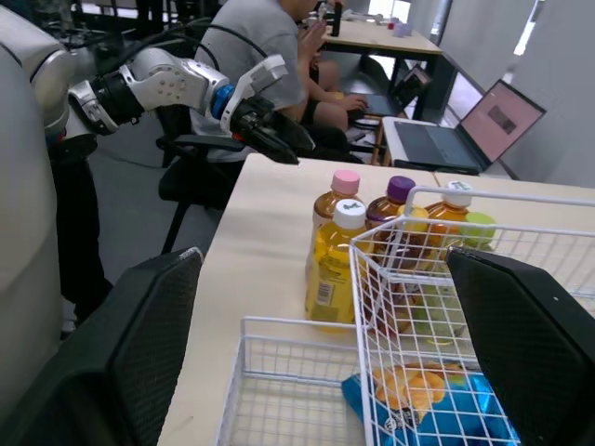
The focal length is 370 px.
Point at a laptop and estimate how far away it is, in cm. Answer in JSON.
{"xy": [466, 149], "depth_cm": 108.6}
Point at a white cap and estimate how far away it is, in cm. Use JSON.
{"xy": [350, 211], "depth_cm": 35.8}
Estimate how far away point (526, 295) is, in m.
0.070
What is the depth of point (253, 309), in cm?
43.4
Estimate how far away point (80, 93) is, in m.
0.425
